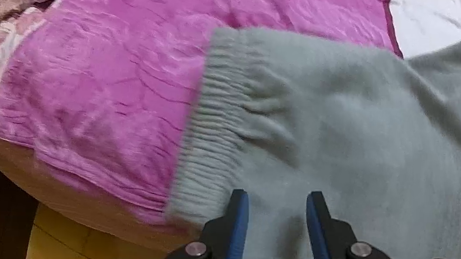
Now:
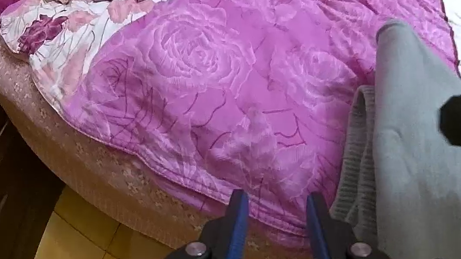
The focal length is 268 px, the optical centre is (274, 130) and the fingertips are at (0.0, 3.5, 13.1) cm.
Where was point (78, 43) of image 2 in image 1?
out of view
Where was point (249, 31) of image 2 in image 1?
[128, 12]
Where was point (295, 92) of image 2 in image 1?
[156, 60]
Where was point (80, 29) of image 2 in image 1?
out of view
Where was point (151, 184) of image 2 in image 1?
[48, 173]
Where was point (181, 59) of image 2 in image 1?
[52, 54]
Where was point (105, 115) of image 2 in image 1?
[8, 117]
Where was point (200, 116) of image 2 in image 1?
[60, 101]
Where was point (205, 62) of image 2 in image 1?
[74, 51]
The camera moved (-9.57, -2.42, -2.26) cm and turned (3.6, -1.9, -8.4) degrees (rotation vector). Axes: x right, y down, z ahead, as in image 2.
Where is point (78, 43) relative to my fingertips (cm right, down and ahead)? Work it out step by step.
In image 1: out of view, so can't triangulate
Depth by eye ≈ 19.9 cm
Right of the camera ≈ -19.1 cm
Down from the camera ≈ -8.4 cm
Offset = (right, down, depth) − fingertips = (-19.1, -8.4, 19.9) − (0.0, 3.5, 13.1) = (-19.1, -11.9, 6.8) cm
Between the fingers? no
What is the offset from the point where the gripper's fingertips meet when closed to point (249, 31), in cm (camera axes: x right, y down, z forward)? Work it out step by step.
In image 1: (128, 12)
Lens distortion: too large to triangulate
Depth by eye ≈ 25.2 cm
Right of the camera ≈ -2.6 cm
Down from the camera ≈ -9.8 cm
Offset = (right, down, depth) − fingertips = (-2.6, -9.8, 25.2) − (0.0, 3.5, 13.1) = (-2.6, -13.3, 12.1) cm
Between the fingers? no
